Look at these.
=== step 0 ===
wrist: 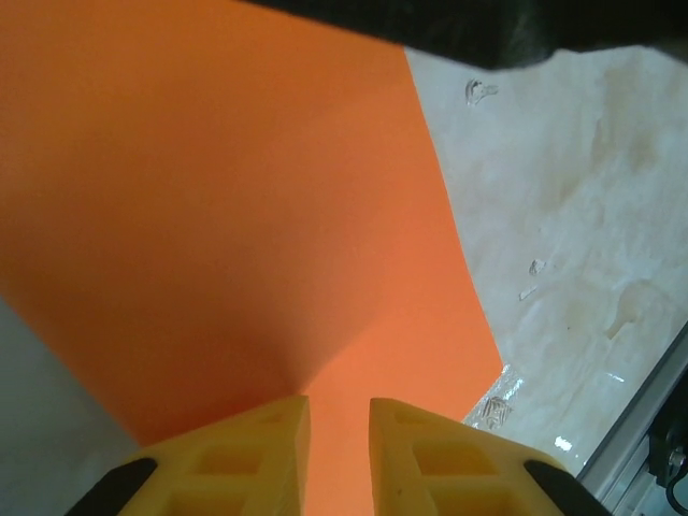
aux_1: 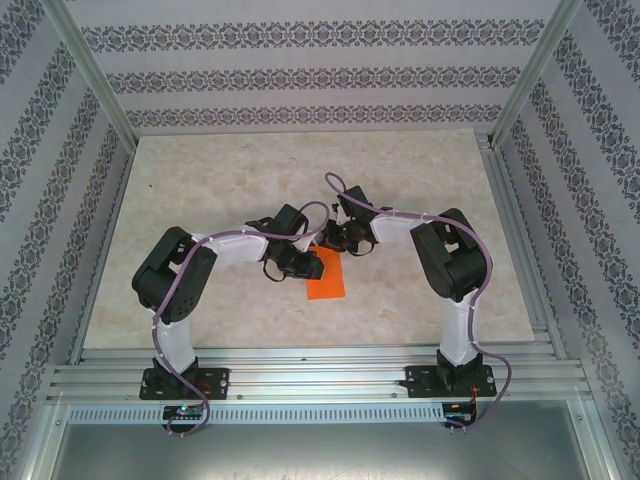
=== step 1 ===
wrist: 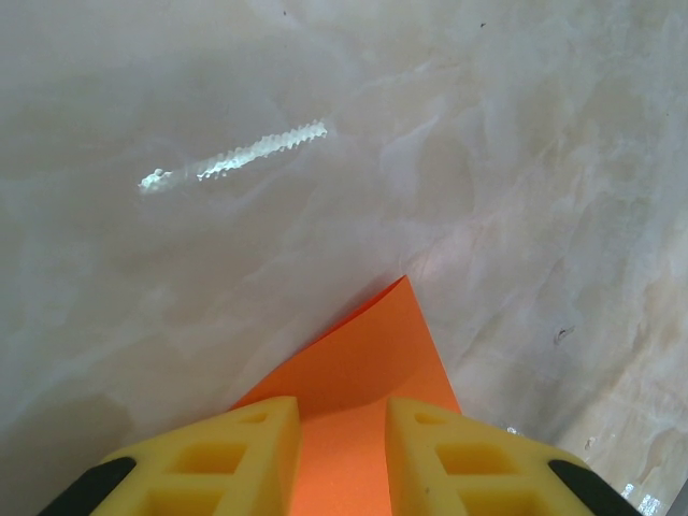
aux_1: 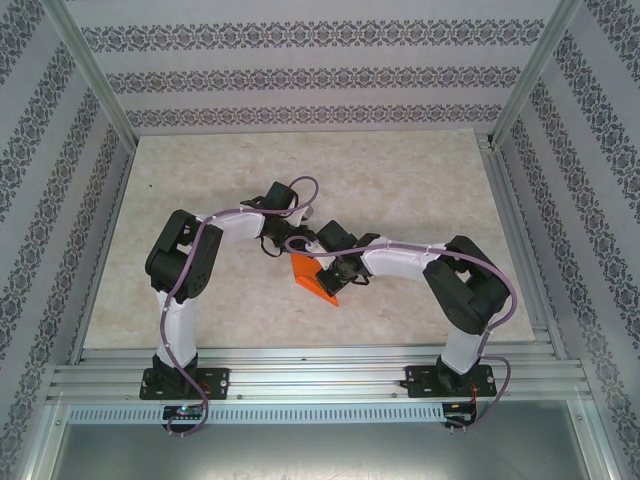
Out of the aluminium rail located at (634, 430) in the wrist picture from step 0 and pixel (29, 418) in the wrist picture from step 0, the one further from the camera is the aluminium rail located at (634, 430) in the wrist picture from step 0.
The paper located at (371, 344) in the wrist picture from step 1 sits 10.2 centimetres from the camera.
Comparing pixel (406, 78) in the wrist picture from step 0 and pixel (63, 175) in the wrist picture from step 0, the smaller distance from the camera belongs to pixel (63, 175) in the wrist picture from step 0.
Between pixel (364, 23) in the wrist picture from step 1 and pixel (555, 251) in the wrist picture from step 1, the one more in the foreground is pixel (364, 23) in the wrist picture from step 1.
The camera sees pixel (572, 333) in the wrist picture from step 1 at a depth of 16.4 centimetres.
